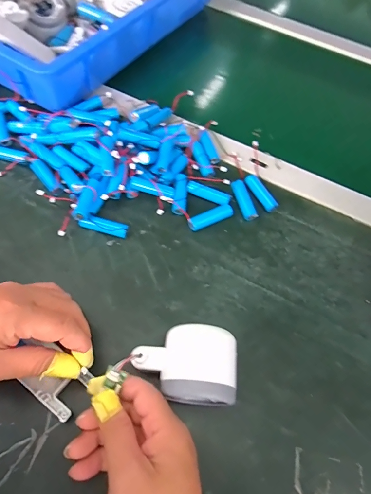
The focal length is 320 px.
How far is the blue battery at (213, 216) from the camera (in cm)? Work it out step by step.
Opposite edges: (189, 226), (232, 208)
Actual size ≈ 5.3 cm
Size in pixels = √((232 − 189)² + (226 − 208)²) = 47 px
Depth = focal length × actual size ÷ size in pixels = 320 × 5.3 ÷ 47 = 36.1 cm
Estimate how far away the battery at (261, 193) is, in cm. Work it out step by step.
Opposite edges: (247, 175), (274, 209)
Actual size ≈ 5.3 cm
Size in pixels = √((274 − 247)² + (209 − 175)²) = 43 px
Depth = focal length × actual size ÷ size in pixels = 320 × 5.3 ÷ 43 = 39.4 cm
